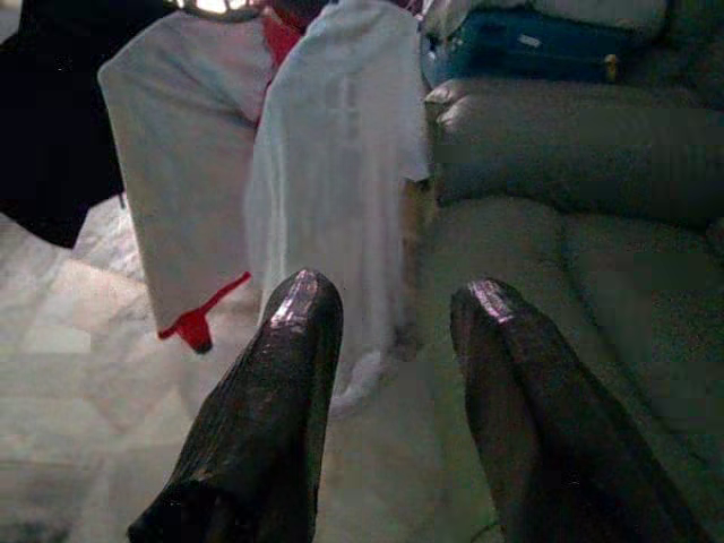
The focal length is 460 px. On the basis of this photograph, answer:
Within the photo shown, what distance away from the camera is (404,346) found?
3.833 ft

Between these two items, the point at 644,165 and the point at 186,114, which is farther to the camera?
the point at 644,165

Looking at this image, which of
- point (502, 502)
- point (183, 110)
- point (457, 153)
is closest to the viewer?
point (502, 502)

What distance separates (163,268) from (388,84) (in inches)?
18.23

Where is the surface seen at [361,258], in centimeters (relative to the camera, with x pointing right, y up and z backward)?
(0.0, 1.5, -86.3)

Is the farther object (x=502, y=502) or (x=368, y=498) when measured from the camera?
(x=368, y=498)

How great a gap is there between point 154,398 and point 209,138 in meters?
0.625

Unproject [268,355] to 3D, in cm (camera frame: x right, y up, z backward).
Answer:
(-1.4, -1.3, -6.7)

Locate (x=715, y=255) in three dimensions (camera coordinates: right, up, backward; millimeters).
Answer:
(641, 21, -826)

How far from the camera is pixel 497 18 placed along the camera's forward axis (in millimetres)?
1018

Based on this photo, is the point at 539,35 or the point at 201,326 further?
the point at 539,35

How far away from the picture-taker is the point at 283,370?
6.4cm

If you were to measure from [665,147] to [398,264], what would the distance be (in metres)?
0.550

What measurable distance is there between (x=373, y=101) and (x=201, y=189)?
306 mm

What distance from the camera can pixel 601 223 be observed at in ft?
2.785

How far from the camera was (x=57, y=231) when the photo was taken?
0.669m

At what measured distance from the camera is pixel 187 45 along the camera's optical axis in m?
0.610

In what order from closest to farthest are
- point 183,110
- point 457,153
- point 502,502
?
point 502,502
point 183,110
point 457,153

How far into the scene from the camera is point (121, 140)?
588 millimetres

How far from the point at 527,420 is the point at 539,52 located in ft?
3.906

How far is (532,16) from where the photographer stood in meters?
1.031

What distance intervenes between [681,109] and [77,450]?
1369 millimetres

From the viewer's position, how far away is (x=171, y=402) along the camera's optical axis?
1004 mm
